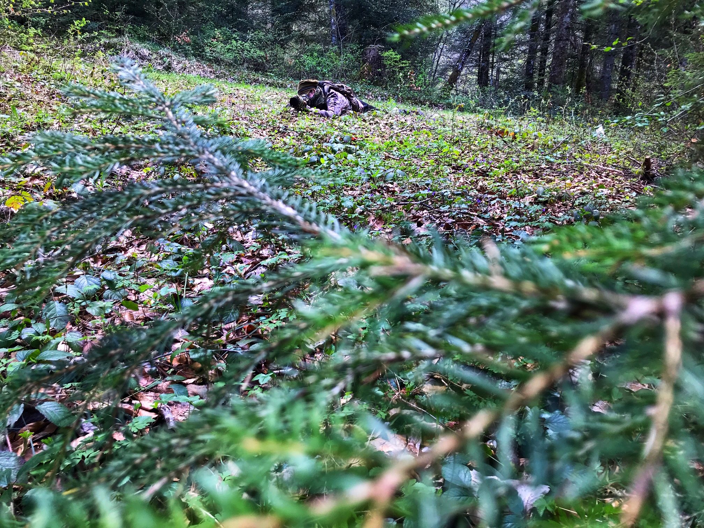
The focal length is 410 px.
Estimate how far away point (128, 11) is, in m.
6.436
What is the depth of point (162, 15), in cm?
655.1
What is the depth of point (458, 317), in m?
0.941
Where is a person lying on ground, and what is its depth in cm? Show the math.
Location: (327, 99)
Opposite edges: (291, 97), (375, 108)
Span in pixels = sqrt((375 - 291)^2 + (108 - 97)^2) = 85 px
Actual span: about 95.0 cm
Distance = focal length * actual span / span in pixels = 410 * 95.0 / 85 = 458.2 cm
